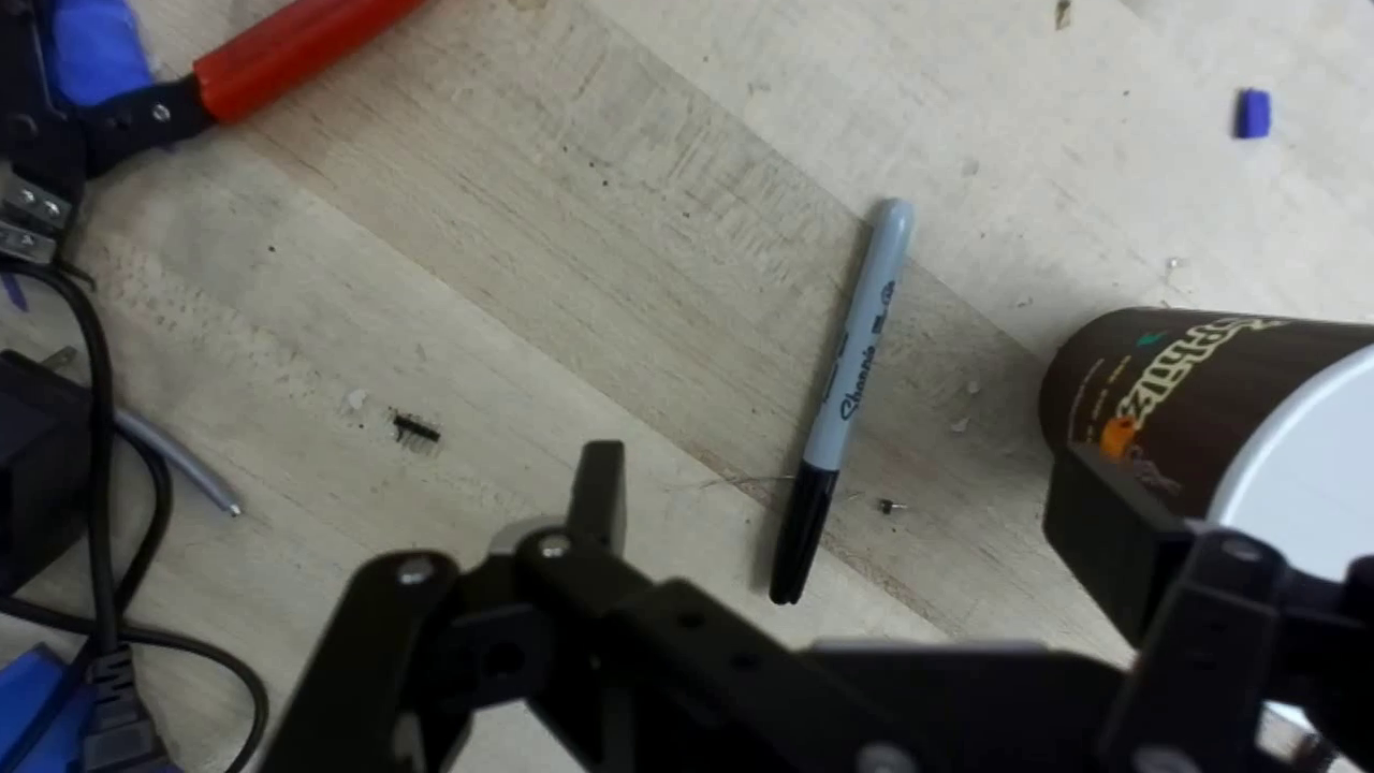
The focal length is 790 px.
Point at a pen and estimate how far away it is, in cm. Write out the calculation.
Location: (858, 353)
Endpoints: (779, 603), (899, 200)
Span in the image = √((899 − 779)² + (603 − 200)²) = 420 px
True span ≈ 13.6 cm
Depth = focal length × true span / span in the image = 790 × 13.6 / 420 = 25.6 cm
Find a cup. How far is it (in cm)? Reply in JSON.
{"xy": [1158, 393], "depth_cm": 19.1}
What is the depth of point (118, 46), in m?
0.224
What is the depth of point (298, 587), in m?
0.269
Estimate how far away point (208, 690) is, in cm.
27.9
